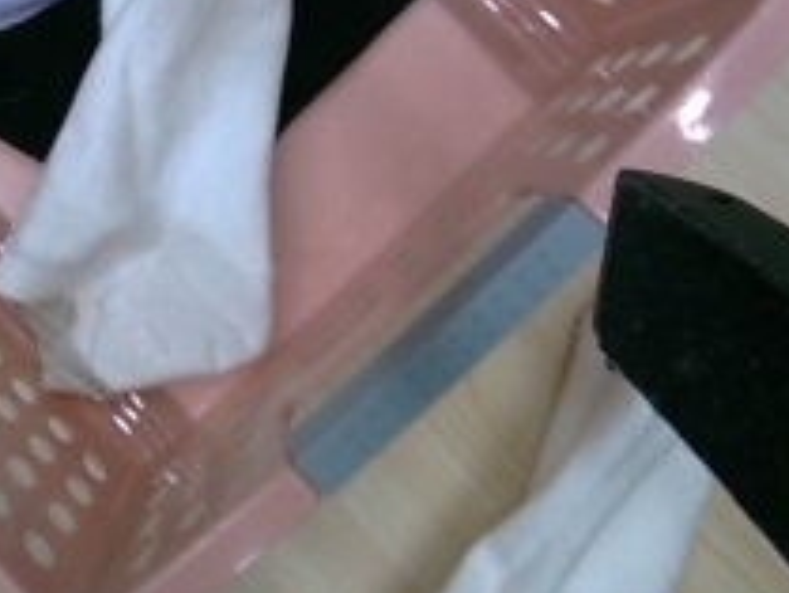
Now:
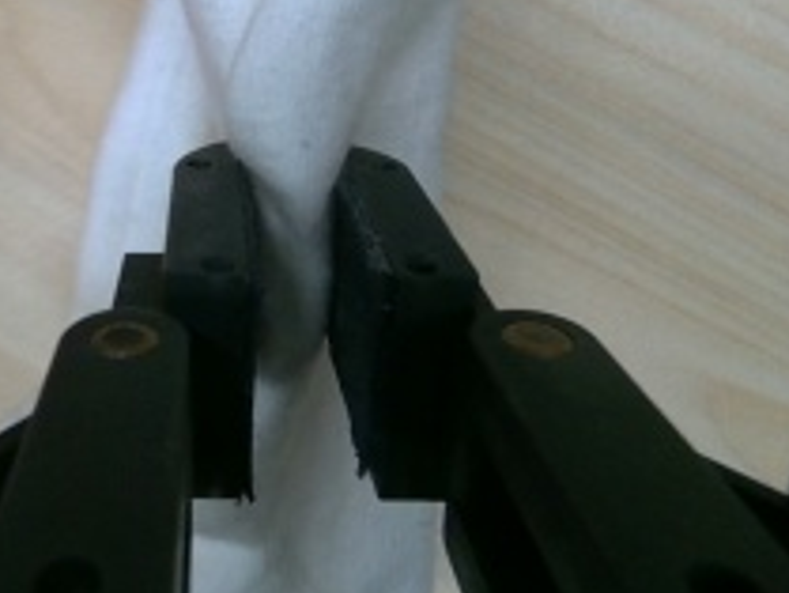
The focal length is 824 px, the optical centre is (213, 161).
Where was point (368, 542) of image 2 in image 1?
out of view
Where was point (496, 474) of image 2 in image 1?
on the gripper
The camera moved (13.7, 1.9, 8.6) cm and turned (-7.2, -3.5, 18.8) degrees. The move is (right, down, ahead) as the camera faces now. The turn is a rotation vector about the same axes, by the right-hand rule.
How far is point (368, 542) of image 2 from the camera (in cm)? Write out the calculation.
Match in image 1: out of view, so can't triangulate
Depth ≈ 11.3 cm
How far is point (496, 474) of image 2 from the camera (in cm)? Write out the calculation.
Match in image 1: it moves with the camera, so can't triangulate
Depth ≈ 6.6 cm
